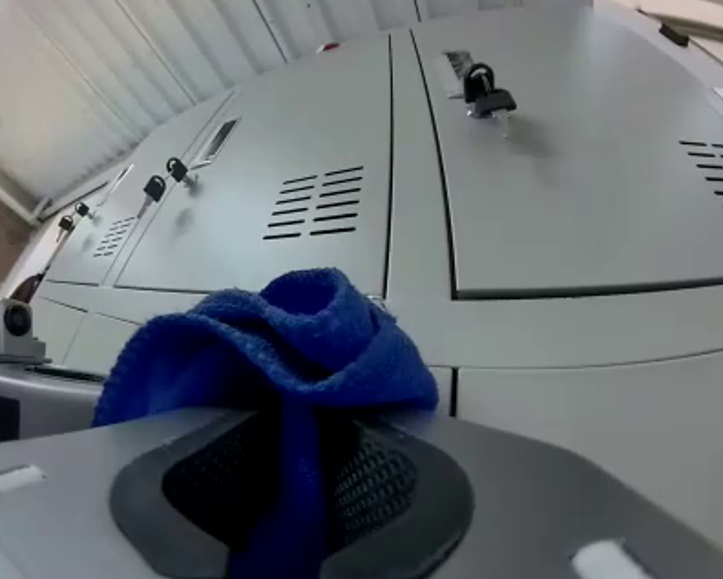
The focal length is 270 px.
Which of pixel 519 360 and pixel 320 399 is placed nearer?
pixel 320 399

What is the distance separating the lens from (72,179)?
1883mm

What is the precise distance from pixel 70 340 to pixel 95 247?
153 mm

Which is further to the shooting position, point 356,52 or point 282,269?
point 356,52

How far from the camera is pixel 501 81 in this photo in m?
0.19

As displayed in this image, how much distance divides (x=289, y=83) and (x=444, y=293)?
0.38 m

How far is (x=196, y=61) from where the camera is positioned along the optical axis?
1072mm

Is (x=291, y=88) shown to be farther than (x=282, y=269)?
Yes

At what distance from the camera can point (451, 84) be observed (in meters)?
0.20

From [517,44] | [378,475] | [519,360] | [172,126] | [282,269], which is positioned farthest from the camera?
[172,126]

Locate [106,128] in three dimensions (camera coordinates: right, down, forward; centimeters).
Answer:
(-204.1, -128.5, 139.2)

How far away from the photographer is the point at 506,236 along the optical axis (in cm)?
13.2

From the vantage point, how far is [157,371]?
0.253 feet

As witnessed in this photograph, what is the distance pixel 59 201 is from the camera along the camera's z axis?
2.09 meters

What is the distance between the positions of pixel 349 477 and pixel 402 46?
419 mm

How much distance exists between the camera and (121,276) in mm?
209

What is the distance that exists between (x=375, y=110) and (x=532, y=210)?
164mm

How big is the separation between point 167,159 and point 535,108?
0.46 metres

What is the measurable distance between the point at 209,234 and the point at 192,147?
0.23 m

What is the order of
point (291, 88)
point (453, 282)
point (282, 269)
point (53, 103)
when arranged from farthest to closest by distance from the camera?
point (53, 103) > point (291, 88) > point (282, 269) > point (453, 282)

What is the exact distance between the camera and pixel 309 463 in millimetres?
91

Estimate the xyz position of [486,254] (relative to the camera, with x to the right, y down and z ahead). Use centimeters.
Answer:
(6.0, -1.5, 13.1)

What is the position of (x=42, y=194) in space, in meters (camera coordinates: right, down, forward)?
(-4.313, -1.166, 2.054)
